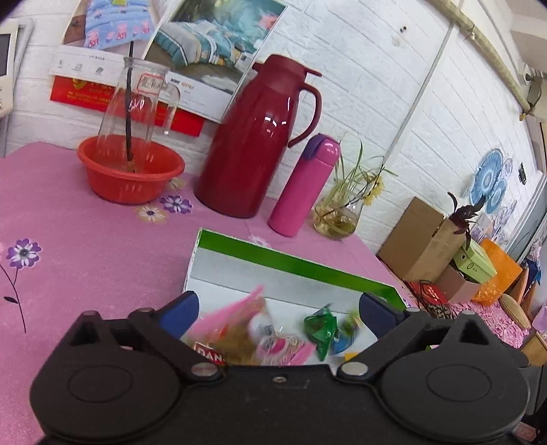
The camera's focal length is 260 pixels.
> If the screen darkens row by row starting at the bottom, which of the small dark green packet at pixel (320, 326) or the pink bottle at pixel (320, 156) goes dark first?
the small dark green packet
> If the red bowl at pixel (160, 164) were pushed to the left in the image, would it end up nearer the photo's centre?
no
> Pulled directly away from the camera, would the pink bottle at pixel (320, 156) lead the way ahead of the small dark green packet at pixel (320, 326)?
yes
